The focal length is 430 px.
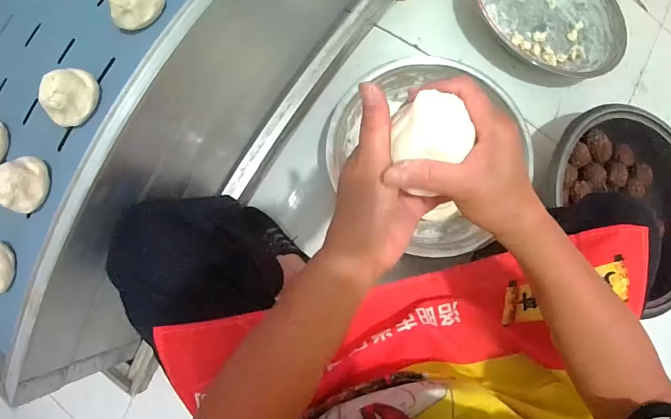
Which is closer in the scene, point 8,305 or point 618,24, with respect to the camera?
point 8,305

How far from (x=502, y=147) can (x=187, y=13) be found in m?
0.339

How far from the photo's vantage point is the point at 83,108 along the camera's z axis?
41.1 centimetres

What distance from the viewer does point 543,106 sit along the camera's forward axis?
0.875 meters

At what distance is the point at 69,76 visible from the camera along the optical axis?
1.249 ft

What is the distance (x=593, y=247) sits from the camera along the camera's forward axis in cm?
41.6

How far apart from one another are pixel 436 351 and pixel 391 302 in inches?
3.28

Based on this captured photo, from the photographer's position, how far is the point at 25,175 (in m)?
0.381

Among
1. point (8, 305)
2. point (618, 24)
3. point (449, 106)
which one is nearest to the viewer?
point (449, 106)

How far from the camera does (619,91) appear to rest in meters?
0.866

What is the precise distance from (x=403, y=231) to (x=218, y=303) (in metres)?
0.215

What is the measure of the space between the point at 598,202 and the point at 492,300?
200mm

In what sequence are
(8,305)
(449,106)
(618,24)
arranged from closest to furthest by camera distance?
(449,106)
(8,305)
(618,24)

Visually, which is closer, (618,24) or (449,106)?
(449,106)

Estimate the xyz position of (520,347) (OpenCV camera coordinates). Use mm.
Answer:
(215, 155, 441)

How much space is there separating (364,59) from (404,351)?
2.125 ft

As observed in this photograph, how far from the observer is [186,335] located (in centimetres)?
39.7

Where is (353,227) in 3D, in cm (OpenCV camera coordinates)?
(1.2, 1.2, 27.9)

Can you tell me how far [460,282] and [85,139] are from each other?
492mm

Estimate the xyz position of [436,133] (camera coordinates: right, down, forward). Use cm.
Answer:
(6.3, -5.0, 26.4)

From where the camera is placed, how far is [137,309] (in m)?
0.421

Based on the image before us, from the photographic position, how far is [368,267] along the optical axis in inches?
11.48
